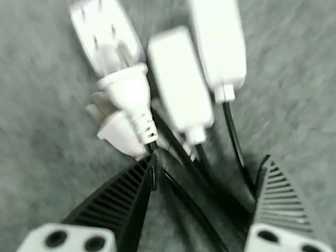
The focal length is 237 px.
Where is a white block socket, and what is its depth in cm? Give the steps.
Position in the image: (102, 31)
Endpoints: (80, 43), (130, 22)
Apparent span = √((130 - 80)² + (43 - 22)²) = 54 px
Physical span ≈ 3.1 cm
Depth = focal length · physical span / apparent span = 237 · 3.1 / 54 = 13.6 cm
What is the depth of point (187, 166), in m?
0.126
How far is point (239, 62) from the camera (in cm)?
10.9
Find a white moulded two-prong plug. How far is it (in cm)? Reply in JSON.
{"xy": [128, 94], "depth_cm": 12.0}
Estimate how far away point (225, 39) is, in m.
0.108
